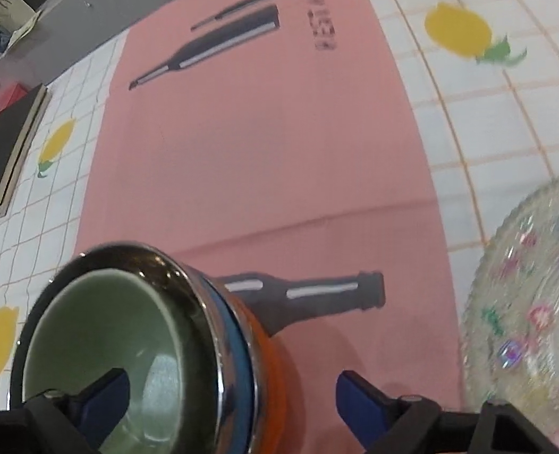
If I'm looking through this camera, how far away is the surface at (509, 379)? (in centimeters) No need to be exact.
The depth of the surface at (509, 379) is 14 centimeters.
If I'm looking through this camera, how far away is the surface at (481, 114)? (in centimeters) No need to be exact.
The depth of the surface at (481, 114) is 21 centimeters.
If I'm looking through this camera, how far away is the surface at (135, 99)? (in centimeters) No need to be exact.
The depth of the surface at (135, 99) is 37 centimeters.
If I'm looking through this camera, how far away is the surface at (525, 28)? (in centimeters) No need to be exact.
The depth of the surface at (525, 28) is 22 centimeters.
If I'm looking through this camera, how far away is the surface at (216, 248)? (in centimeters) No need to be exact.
The depth of the surface at (216, 248) is 25 centimeters.
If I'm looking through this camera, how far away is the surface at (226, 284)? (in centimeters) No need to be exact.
The depth of the surface at (226, 284) is 24 centimeters.
